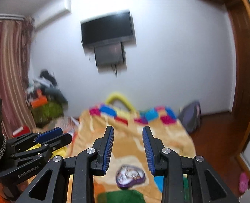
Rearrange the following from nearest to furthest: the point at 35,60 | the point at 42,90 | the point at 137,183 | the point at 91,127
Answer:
1. the point at 137,183
2. the point at 91,127
3. the point at 42,90
4. the point at 35,60

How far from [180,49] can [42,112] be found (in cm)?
224.6

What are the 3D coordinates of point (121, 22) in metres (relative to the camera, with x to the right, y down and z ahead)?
(-0.053, -1.061, 1.251)

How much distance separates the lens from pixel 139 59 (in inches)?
57.21

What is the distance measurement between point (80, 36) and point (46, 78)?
91.3 centimetres

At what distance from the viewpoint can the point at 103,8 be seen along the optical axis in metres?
1.25

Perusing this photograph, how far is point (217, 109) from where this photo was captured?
59.20 inches

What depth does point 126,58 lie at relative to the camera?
147.5 cm

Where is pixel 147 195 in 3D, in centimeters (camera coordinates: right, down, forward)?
(6.9, 28.6, 25.2)

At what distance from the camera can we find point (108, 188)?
11.83 inches

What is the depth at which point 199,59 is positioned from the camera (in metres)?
1.31

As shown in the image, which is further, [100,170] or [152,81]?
[152,81]

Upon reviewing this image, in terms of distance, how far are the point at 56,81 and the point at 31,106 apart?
636 mm

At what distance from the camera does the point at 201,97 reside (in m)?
1.48

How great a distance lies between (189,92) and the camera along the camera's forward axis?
58.78 inches

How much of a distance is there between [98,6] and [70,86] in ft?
4.54

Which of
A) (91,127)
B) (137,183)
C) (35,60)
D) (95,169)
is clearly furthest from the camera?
(35,60)

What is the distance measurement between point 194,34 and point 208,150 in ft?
5.13

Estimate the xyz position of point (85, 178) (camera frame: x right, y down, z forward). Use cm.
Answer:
(-2.3, 4.4, 5.1)

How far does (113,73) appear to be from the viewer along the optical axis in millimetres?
1570

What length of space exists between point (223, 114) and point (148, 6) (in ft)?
7.30
